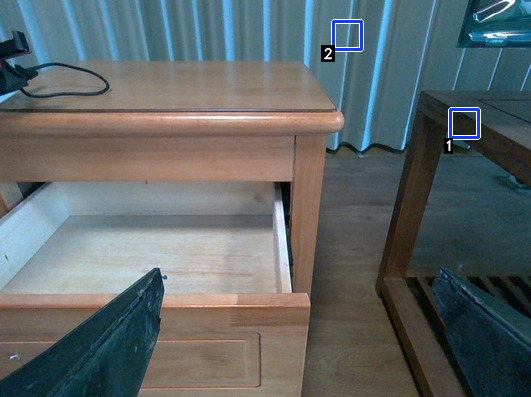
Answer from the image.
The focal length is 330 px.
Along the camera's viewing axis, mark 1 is 460 mm out.
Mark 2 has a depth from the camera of 1365 mm.
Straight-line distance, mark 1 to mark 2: 1079 mm.
